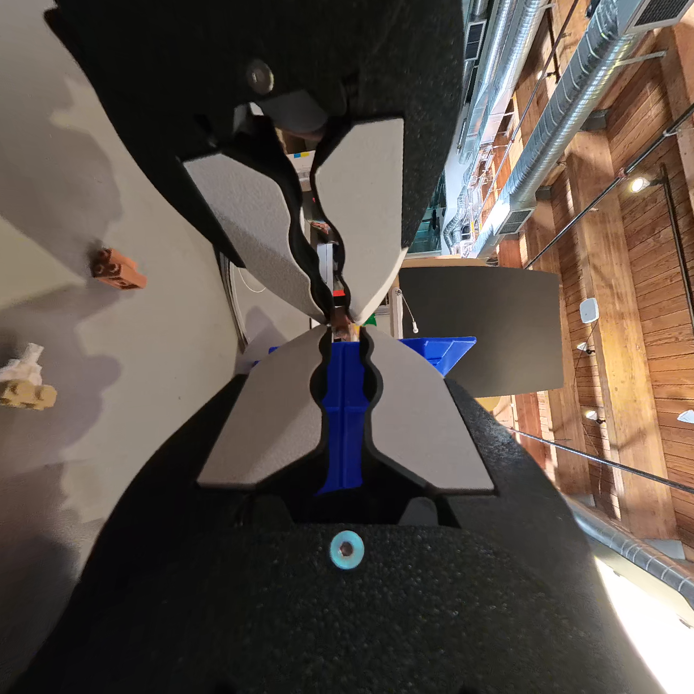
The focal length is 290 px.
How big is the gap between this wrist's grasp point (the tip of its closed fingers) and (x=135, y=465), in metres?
0.15

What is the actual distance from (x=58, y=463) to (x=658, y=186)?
167.94 inches

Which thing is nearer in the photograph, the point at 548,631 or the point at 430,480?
the point at 548,631

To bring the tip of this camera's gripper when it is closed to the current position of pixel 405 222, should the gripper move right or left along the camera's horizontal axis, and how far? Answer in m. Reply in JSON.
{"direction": "right", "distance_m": 0.020}

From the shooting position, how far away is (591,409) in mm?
3760

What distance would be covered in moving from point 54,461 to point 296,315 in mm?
348

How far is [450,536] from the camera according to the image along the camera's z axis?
2.04 inches

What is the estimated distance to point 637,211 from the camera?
2.95 meters

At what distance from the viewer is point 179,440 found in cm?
7.2

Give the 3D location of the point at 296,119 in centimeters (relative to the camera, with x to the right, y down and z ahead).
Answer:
(-1.6, -7.3, 9.4)

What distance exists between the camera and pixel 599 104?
3264mm

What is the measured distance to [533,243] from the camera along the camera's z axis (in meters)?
4.51

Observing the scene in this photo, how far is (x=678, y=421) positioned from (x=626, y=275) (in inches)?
58.44

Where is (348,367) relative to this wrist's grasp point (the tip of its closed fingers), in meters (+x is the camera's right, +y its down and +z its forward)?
(0.002, 0.028, 0.126)

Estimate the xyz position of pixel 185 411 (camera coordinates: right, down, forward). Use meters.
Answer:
(-0.117, 0.047, 0.211)

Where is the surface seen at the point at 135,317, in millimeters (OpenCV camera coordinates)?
(-126, -18, 174)

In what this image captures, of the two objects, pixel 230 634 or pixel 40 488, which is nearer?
pixel 230 634

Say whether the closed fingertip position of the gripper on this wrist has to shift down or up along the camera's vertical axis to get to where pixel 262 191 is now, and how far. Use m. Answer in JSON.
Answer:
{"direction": "up", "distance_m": 0.040}

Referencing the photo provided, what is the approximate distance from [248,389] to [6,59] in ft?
0.57

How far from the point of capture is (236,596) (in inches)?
1.74

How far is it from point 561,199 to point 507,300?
494.0 centimetres

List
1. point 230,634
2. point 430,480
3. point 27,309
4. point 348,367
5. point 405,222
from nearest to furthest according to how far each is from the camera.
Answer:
point 230,634 < point 430,480 < point 405,222 < point 27,309 < point 348,367

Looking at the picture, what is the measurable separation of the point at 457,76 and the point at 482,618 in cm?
10.6

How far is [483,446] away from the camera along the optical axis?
7.3 centimetres

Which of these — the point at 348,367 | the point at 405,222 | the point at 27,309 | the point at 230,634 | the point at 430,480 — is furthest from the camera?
the point at 348,367

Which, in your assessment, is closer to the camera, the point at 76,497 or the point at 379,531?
the point at 379,531

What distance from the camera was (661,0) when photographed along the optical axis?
1.80 m
